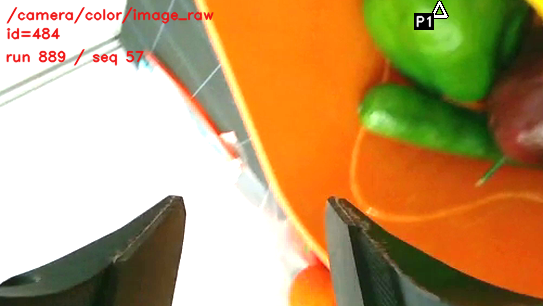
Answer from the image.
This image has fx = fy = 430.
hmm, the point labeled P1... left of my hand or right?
Right.
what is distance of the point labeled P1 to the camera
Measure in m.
~0.191 meters.
